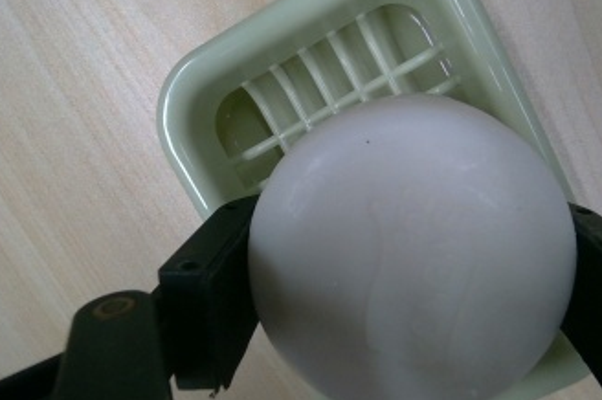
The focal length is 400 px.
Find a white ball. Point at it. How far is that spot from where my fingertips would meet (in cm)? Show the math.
Where the fingertips would meet: pixel (392, 213), depth: about 11.2 cm
White ball: pixel (412, 246), depth: about 6.7 cm
Forward = object depth - fingertip depth = 6.7 - 11.2 = -4.5 cm
Right of the fingertips: about 0.0 cm
Down from the fingertips: about 0.3 cm
Distance = sqrt(forward^2 + right^2 + down^2) = sqrt((-4.5)^2 + 0.0^2 + 0.3^2) = 4.5 cm
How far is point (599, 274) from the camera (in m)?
0.074
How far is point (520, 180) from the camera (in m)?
0.068
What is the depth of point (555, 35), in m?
0.120
